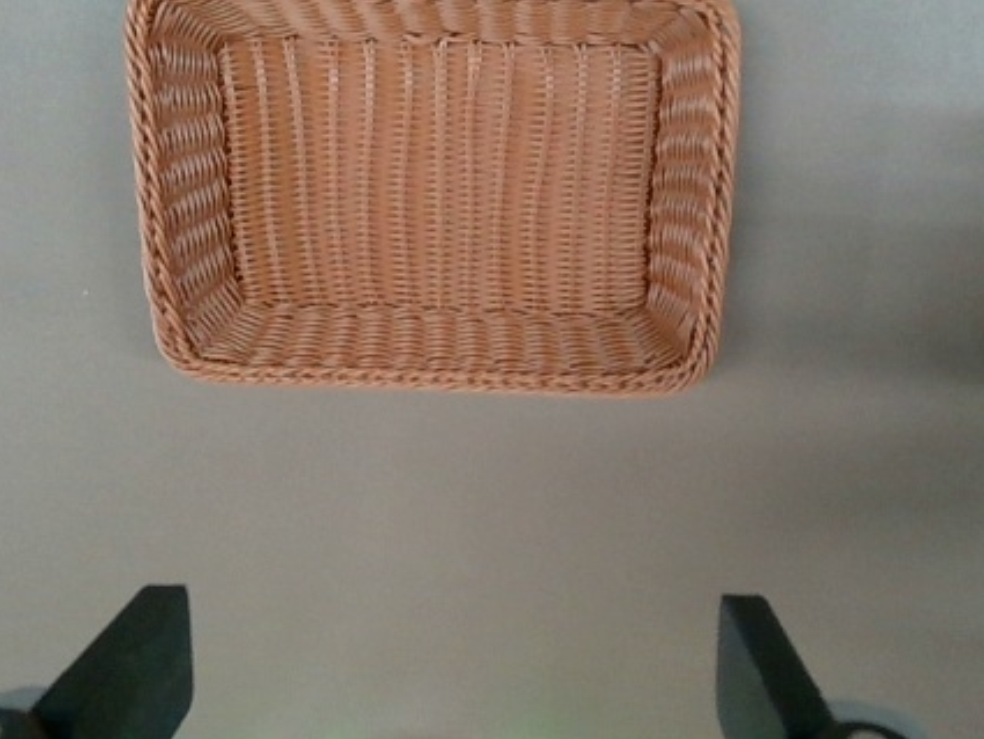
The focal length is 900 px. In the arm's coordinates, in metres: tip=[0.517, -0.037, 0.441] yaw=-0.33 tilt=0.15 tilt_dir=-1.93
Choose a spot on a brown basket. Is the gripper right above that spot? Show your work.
Brown basket: at (424, 177)
Where the gripper would land: (498, 244)
Error right in the image ≈ -0.046 m
Error up in the image ≈ 0.045 m
Image right, in the arm's axes = (cos(yaw), sin(yaw)) = (cos(-0.33), sin(-0.33)) = (0.946, -0.324)
Image up, in the arm's axes = (-sin(yaw), cos(yaw)) = (0.324, 0.946)
Move = error right × image right + error up × image up = -0.046 × (0.946, -0.324) + 0.045 × (0.324, 0.946) = (-0.029, 0.057) m
Target = tip + move = (0.517, -0.037) + (-0.029, 0.057) = (0.488, 0.020) m
Length of the move = √((-0.029)² + 0.057²) = 0.064 m
Lined up (within 0.02 m)? 0.064 ≥ 0.02, so no
